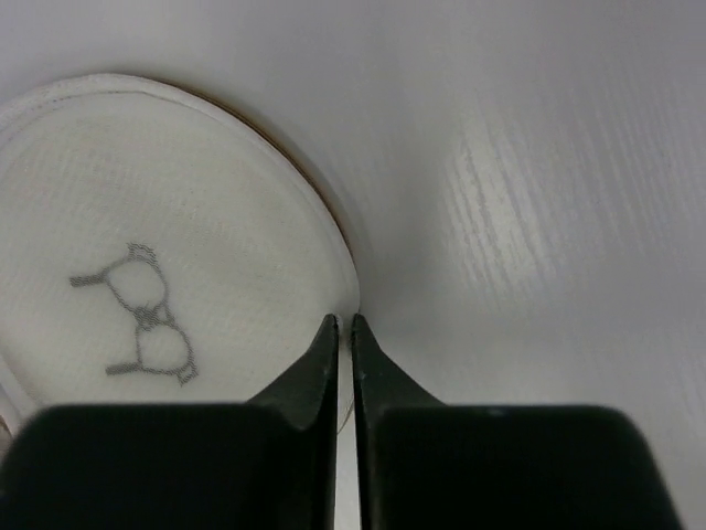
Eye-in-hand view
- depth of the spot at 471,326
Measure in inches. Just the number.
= 5.7
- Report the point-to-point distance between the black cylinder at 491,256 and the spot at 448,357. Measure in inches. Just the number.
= can't see any black cylinder
